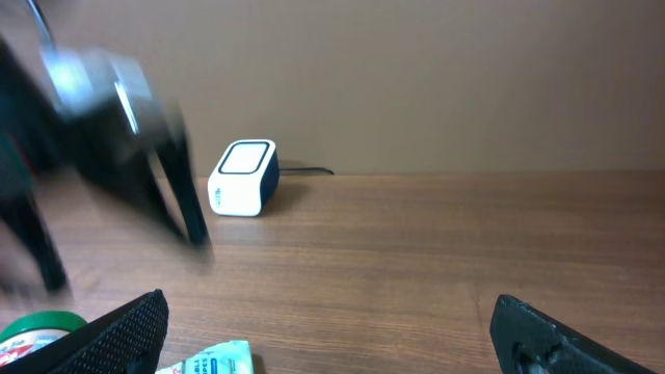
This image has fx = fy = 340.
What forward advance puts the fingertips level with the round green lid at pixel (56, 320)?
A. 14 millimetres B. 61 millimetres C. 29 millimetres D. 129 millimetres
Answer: D
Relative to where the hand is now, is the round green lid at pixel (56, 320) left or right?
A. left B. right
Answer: A
